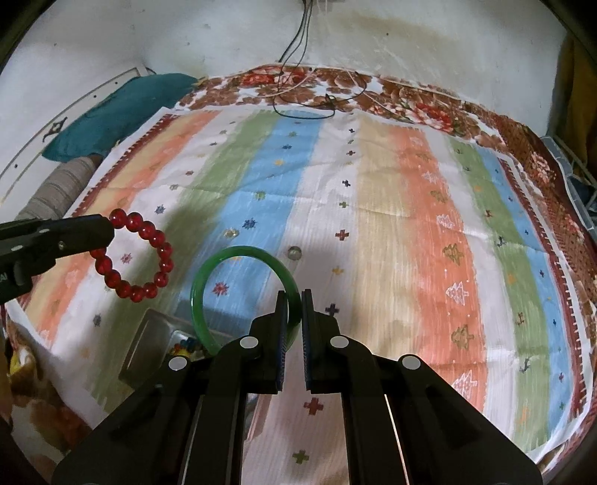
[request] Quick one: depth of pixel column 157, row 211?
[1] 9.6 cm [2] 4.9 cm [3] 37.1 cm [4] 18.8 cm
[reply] 3
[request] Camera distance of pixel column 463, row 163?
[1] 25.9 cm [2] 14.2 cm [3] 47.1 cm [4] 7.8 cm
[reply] 3
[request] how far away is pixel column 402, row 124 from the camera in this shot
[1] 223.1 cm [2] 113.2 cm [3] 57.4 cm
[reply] 3
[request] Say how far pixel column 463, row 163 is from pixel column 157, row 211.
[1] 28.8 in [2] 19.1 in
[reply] 1
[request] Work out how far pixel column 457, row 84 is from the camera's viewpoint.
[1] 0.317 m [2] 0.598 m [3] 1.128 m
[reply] 2
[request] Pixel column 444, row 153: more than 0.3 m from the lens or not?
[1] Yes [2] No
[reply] 1
